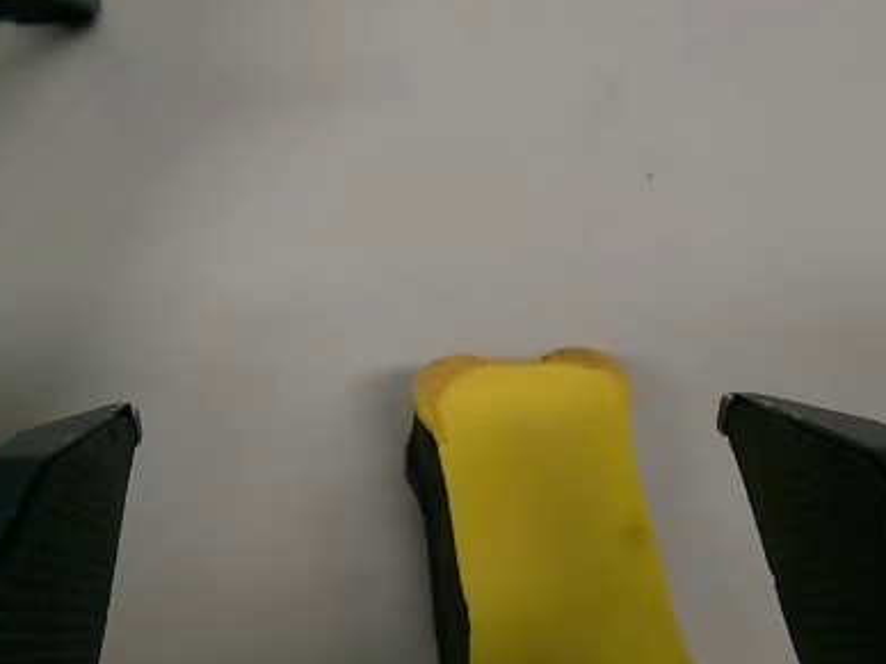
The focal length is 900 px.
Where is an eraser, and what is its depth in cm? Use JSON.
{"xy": [560, 585], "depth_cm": 14.7}
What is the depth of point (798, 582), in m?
0.088
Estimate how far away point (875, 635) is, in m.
0.076
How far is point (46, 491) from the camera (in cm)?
7.5
